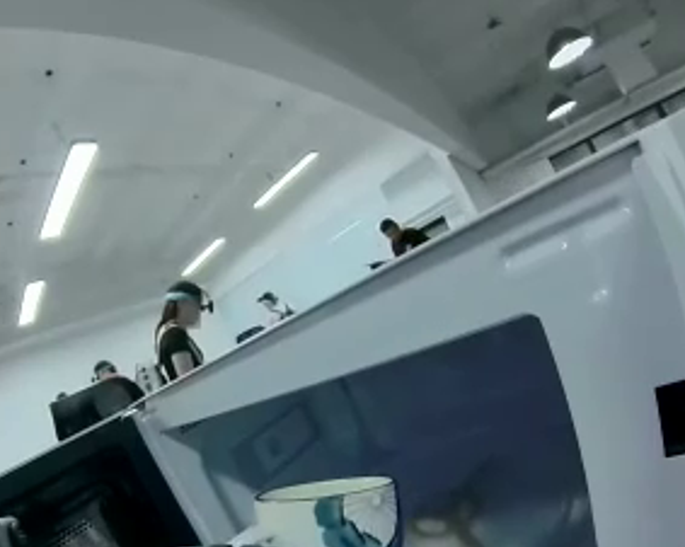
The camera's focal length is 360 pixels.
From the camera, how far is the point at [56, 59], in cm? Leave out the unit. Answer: 206.1
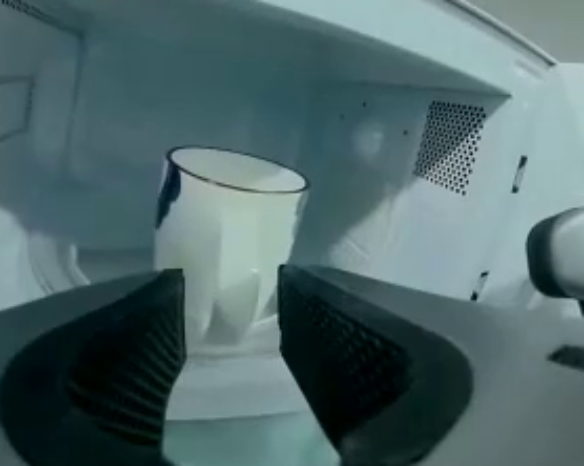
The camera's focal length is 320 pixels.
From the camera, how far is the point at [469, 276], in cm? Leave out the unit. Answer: 21.0
